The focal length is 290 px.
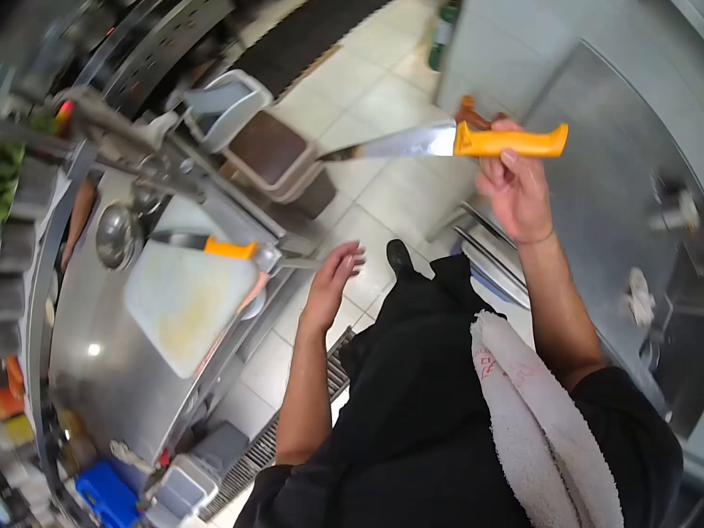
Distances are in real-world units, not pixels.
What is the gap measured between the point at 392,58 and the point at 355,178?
77.5 cm

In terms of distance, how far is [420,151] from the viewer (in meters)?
0.324

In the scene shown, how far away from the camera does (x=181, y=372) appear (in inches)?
25.57

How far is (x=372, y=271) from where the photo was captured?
1.461 m

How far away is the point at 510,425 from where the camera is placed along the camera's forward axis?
16.4 centimetres

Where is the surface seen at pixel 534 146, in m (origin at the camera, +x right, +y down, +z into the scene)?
(0.199, -0.132, 0.256)

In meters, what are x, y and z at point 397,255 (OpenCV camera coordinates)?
(0.219, -0.042, 1.406)

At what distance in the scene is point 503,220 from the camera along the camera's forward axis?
0.340 meters

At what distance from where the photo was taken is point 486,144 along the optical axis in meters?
0.277

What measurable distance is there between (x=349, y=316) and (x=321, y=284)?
101.5 cm

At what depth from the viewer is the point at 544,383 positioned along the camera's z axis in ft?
0.554

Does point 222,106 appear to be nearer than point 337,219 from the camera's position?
Yes

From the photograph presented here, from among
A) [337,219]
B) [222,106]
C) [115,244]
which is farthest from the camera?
[337,219]

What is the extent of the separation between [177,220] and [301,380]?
1.641 ft

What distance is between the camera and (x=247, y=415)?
61.48 inches

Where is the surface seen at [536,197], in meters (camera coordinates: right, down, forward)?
(0.203, -0.075, 0.270)

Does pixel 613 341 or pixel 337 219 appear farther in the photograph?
pixel 337 219

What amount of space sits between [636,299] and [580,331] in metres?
0.581

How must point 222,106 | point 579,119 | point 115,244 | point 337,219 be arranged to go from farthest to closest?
point 337,219, point 222,106, point 579,119, point 115,244

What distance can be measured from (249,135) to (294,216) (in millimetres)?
612

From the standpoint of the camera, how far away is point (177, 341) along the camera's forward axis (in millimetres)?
654

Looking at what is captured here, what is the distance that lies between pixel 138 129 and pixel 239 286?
0.573 m
